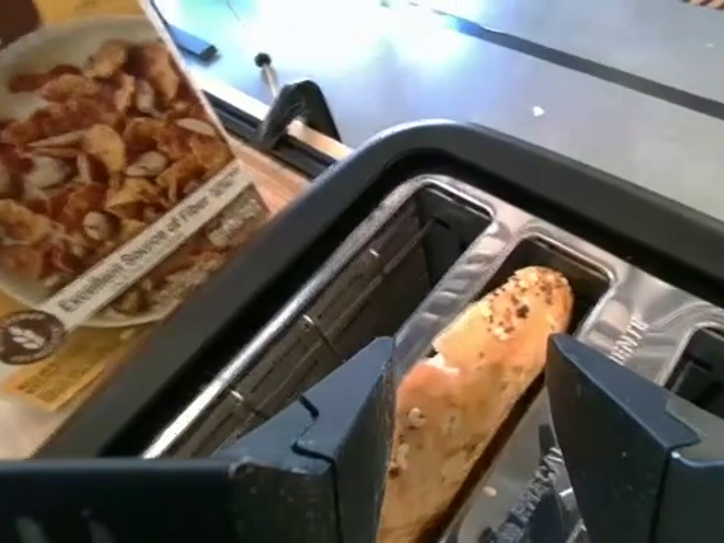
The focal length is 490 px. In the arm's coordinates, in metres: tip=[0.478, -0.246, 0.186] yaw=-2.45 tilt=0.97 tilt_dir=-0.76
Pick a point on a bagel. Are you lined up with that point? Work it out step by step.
Bagel: pixel (471, 376)
Spot straight below the gripper: (478, 374)
Gap right in the image ≈ -0.002 m
Gap up in the image ≈ 0.001 m
Image right, in the arm's axes = (cos(yaw), sin(yaw)) = (cos(-2.45), sin(-2.45)) = (-0.770, -0.638)
Image up, in the arm's axes = (-sin(yaw), cos(yaw)) = (0.638, -0.770)
Move = gap right × image right + gap up × image up = -0.002 × (-0.770, -0.638) + 0.001 × (0.638, -0.770) = (0.002, 0.001) m
Target = tip + move = (0.478, -0.246) + (0.002, 0.001) = (0.480, -0.245) m
Distance to move = √(0.002² + 0.001²) = 0.002 m
Lined up (within 0.02 m)? 0.002 < 0.02, so yes
